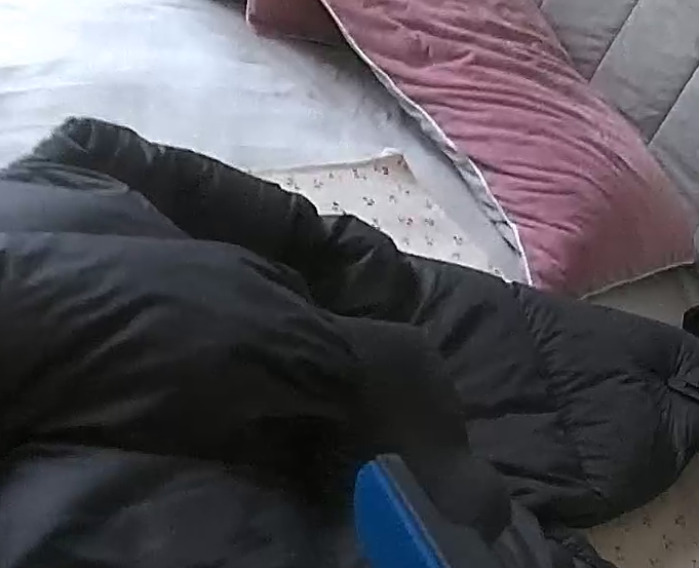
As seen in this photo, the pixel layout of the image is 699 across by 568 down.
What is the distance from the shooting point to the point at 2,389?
0.416 feet

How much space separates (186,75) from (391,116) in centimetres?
27.9

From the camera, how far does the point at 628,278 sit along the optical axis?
741 mm

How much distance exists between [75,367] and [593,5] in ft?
3.501

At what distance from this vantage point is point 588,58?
3.178 feet

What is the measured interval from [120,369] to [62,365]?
14 mm

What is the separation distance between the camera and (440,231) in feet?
2.155

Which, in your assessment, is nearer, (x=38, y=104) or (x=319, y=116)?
(x=38, y=104)

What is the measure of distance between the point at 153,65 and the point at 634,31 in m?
0.757

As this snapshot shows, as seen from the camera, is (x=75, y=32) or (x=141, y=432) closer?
(x=141, y=432)

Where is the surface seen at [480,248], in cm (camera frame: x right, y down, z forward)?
(14.1, -3.8, 66.8)

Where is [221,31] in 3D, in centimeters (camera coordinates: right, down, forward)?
(-16.7, -36.6, 85.6)

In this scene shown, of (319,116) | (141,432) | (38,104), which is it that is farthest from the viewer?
(319,116)

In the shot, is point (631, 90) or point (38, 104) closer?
point (38, 104)

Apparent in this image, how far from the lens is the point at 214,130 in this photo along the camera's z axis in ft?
2.051

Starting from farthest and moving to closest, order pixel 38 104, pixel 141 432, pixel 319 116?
pixel 319 116, pixel 38 104, pixel 141 432

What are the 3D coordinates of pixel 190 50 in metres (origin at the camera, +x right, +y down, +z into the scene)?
(-0.190, -0.302, 0.762)

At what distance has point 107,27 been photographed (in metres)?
0.729

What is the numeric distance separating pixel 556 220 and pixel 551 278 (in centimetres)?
7.2

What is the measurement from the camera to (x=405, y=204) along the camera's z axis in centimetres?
66.7

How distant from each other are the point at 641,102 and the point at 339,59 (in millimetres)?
495

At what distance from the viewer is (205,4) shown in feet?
3.056

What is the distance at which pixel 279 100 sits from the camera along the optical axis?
0.746m
